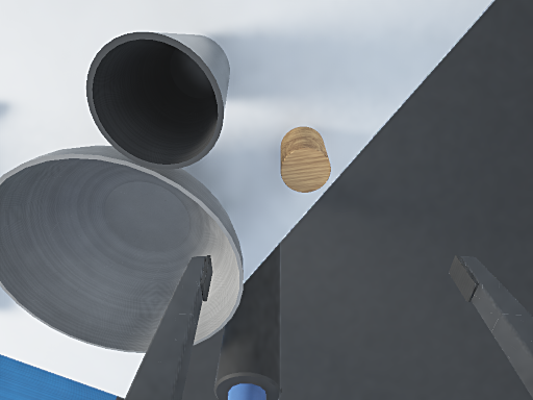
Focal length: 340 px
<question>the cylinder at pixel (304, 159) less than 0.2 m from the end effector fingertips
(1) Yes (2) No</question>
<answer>1</answer>
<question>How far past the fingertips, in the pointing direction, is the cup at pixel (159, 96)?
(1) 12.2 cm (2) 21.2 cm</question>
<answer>1</answer>
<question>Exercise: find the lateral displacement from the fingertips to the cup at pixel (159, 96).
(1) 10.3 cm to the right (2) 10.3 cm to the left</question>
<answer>2</answer>
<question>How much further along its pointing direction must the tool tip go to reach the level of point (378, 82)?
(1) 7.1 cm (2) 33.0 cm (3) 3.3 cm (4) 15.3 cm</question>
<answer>4</answer>
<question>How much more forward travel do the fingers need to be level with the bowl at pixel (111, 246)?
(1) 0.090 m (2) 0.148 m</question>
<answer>2</answer>
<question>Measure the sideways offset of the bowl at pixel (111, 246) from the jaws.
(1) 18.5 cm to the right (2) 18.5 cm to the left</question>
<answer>2</answer>
